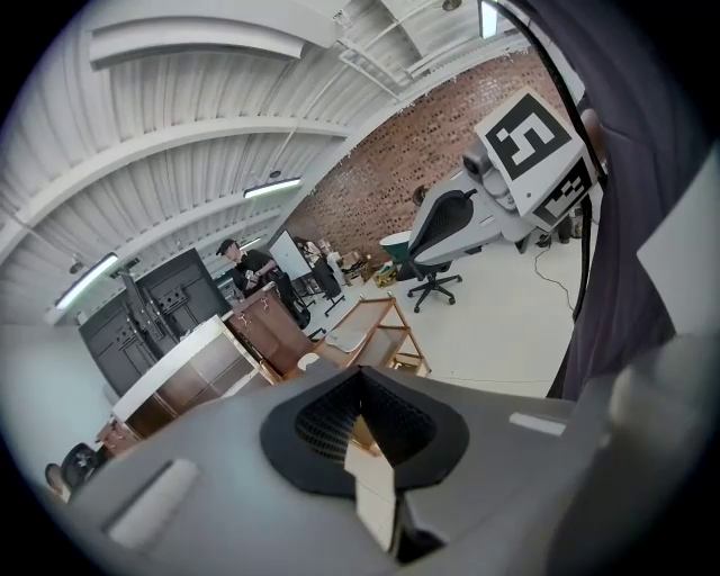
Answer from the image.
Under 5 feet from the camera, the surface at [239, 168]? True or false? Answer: false
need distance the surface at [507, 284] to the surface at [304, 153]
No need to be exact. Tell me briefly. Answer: 13 feet or so.
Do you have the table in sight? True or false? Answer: true
